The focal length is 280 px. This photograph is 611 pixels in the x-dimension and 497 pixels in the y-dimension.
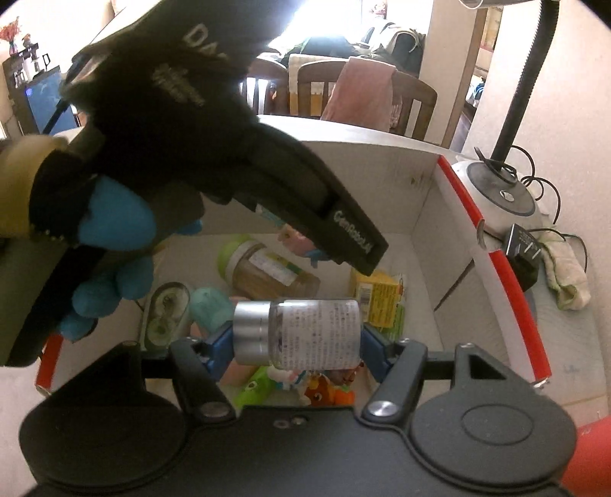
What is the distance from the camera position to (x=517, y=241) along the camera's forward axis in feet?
0.85

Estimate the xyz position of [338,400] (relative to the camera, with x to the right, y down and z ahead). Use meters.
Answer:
(0.025, 0.092, 0.174)

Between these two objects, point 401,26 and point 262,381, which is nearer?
point 262,381

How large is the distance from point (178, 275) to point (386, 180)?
220 millimetres

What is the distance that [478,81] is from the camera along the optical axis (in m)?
2.33

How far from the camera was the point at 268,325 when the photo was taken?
12.1 cm

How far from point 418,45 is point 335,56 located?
600 mm

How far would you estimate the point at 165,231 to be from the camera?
89 mm

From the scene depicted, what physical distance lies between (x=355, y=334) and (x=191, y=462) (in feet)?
0.30

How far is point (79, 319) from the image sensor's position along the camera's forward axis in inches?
3.28

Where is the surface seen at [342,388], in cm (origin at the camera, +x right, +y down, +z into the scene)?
(2.9, 8.8, 18.3)

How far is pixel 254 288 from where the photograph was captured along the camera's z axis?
0.718 feet

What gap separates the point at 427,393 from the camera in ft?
0.64

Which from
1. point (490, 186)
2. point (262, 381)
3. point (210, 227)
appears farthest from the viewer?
point (490, 186)

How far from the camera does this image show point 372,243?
13.0 cm

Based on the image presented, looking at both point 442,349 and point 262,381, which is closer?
point 262,381

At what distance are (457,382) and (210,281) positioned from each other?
0.768 ft

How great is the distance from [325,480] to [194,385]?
4.2 cm

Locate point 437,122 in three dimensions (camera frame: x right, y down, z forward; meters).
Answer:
(0.986, -0.996, 1.708)

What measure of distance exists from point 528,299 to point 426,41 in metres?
1.80

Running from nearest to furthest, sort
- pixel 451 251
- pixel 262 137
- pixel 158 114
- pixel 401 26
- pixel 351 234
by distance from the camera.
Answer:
pixel 158 114 < pixel 262 137 < pixel 351 234 < pixel 451 251 < pixel 401 26

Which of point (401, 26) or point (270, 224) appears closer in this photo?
point (270, 224)

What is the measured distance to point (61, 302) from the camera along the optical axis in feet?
0.25
